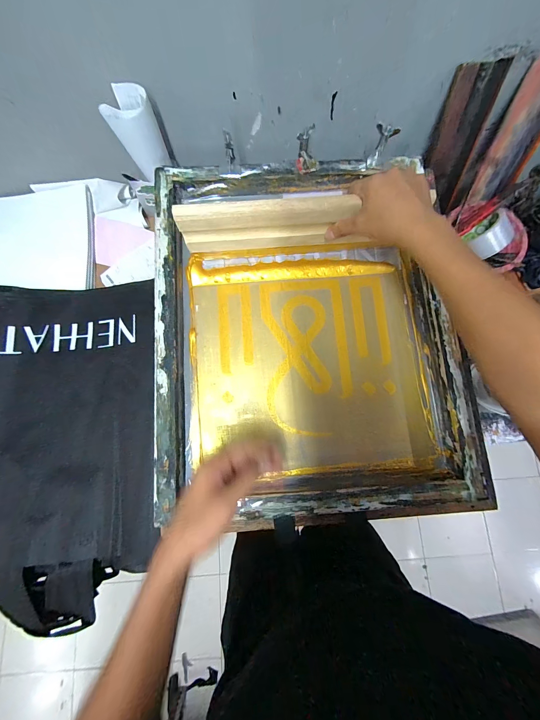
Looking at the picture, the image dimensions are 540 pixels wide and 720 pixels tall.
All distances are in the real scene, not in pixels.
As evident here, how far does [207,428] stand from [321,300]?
280 mm

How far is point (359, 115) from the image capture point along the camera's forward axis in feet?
1.753

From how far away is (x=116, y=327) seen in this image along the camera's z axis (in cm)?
56.3

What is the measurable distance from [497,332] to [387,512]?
0.301 metres

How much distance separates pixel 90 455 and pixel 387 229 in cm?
61.8

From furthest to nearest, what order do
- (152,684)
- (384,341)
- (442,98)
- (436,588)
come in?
(436,588), (442,98), (384,341), (152,684)

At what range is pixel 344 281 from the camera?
475 millimetres

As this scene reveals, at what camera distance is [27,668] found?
1.217m

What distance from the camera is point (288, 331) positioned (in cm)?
46.0

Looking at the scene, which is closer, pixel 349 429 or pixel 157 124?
pixel 349 429

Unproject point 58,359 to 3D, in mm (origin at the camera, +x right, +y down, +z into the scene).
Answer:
(-437, -1, 571)

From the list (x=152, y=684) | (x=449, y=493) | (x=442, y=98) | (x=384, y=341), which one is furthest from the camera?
(x=442, y=98)

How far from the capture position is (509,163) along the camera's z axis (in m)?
0.564

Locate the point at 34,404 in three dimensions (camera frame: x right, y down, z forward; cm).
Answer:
(-47.0, 8.8, 55.0)

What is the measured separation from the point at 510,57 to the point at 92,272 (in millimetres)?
878

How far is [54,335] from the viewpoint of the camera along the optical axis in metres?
0.576

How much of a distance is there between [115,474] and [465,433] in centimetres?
58.7

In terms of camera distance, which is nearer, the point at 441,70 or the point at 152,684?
the point at 152,684

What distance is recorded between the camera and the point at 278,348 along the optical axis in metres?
0.453

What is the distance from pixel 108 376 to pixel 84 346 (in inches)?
3.37

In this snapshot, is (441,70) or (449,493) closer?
(449,493)

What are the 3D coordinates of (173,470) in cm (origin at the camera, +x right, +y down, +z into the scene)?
(-13.2, 15.1, 37.9)

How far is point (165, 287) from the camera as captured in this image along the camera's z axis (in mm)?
425
